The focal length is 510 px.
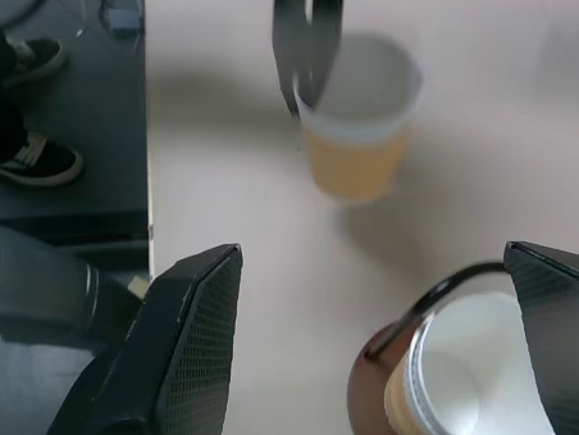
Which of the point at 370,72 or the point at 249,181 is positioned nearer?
the point at 370,72

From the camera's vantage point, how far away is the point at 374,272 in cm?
34.6

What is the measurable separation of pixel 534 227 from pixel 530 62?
0.177 m

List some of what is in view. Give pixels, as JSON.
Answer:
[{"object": "holder", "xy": [374, 409]}]

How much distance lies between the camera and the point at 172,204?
0.363 meters

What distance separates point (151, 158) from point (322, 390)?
0.205 metres

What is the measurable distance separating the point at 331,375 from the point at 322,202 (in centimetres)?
12.2

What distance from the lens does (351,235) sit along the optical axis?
35.8cm

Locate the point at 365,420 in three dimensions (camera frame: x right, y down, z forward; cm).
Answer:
(4.6, 12.1, 29.9)

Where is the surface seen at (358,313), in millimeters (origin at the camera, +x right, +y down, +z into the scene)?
(46, 64, 333)

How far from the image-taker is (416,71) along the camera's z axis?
0.839ft

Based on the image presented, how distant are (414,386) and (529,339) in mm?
130

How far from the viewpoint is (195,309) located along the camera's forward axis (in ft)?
0.242

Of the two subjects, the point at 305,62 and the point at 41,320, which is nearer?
the point at 305,62

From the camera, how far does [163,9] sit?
0.453m

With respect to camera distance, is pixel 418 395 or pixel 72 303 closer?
pixel 418 395

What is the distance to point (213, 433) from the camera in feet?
0.261

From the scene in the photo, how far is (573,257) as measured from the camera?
84 mm
